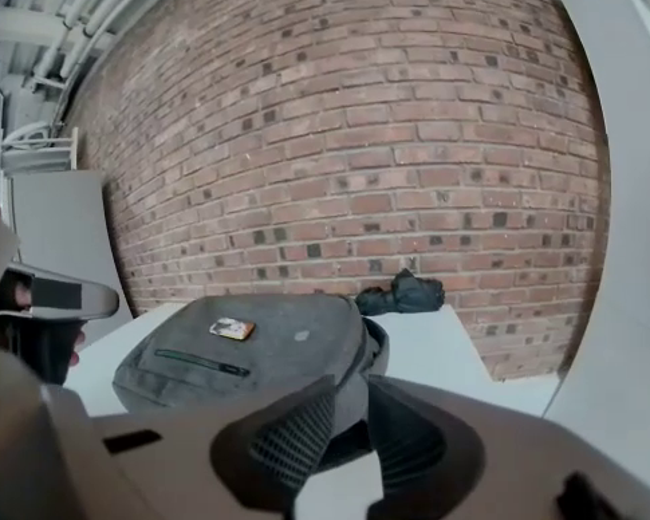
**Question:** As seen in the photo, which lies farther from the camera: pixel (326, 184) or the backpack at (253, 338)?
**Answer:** Pixel (326, 184).

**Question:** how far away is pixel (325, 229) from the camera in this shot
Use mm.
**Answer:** About 578 mm.

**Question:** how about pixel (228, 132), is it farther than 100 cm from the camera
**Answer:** No.

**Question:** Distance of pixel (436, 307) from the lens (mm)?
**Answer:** About 459 mm.

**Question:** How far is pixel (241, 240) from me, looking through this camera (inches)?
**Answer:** About 26.2 in.

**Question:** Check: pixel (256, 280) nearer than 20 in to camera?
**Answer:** No.

